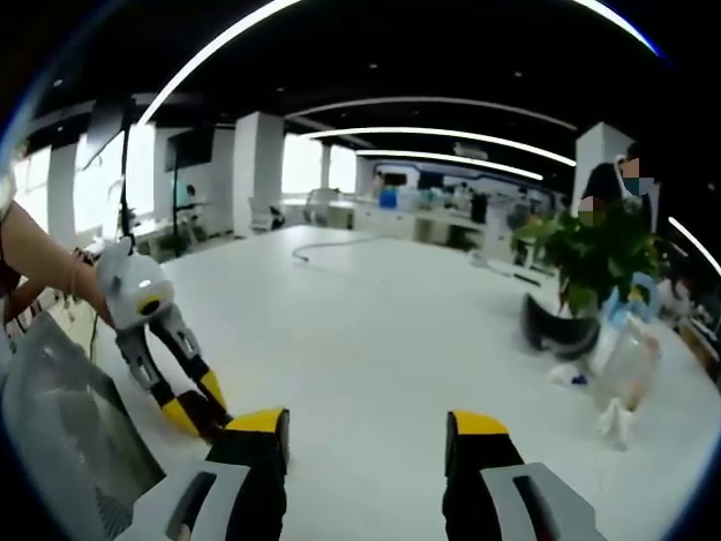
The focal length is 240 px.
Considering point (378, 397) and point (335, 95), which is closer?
point (378, 397)

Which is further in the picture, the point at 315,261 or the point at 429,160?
the point at 429,160

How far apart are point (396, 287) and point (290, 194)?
4.122 m

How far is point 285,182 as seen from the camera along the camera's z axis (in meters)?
4.177

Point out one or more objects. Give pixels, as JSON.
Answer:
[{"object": "potted plant", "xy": [594, 268]}]

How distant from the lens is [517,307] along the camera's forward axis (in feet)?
1.727

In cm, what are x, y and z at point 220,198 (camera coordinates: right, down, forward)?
(-242.2, -130.3, 364.7)

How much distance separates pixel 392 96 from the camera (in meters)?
2.811

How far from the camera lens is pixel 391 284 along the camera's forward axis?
1.999 ft

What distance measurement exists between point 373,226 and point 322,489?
275.8 cm

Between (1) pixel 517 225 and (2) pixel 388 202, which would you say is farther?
(2) pixel 388 202

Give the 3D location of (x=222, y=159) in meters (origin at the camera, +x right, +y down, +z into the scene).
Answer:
(-2.383, -1.982, 3.440)

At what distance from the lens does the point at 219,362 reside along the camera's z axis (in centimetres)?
29.0

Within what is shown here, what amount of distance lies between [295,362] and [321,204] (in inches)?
109.57

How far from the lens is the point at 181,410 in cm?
16.5

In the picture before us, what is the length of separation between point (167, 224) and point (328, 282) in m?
1.948

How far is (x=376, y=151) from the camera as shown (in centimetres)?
466.5

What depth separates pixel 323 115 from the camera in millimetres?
3807
